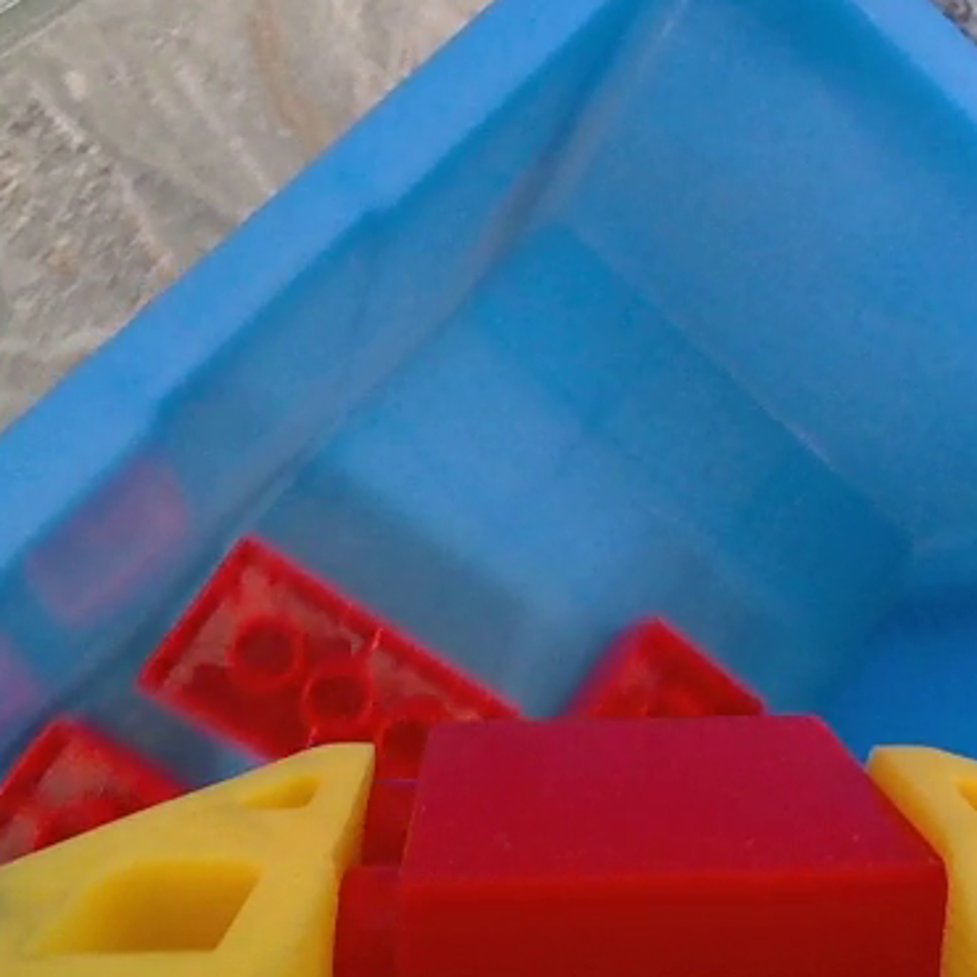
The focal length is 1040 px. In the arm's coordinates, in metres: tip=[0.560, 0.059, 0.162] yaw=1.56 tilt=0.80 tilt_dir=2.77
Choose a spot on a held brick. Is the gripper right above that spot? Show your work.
Held brick: pixel (661, 854)
Going straight down, the gripper lands at: (632, 811)
Offset right in the image ≈ -0.007 m, after correcting for the viewing angle (in raw pixels, the point is right of the landing spot)
Offset up in the image ≈ -0.001 m
Image right, in the arm's axes = (cos(yaw), sin(yaw)) = (cos(1.56), sin(1.56)) = (0.011, 1.000)
Image up, in the arm's axes = (-sin(yaw), cos(yaw)) = (-1.000, 0.011)
Move = offset right × image right + offset up × image up = -0.007 × (0.011, 1.000) + (-0.001) × (-1.000, 0.011) = (0.001, -0.007) m
New position = tip + move = (0.560, 0.059) + (0.001, -0.007) = (0.561, 0.052) m
Distance to move = √(0.001² + (-0.007)²) = 0.007 m
Lined up (within 0.02 m)? 0.007 < 0.02, so yes
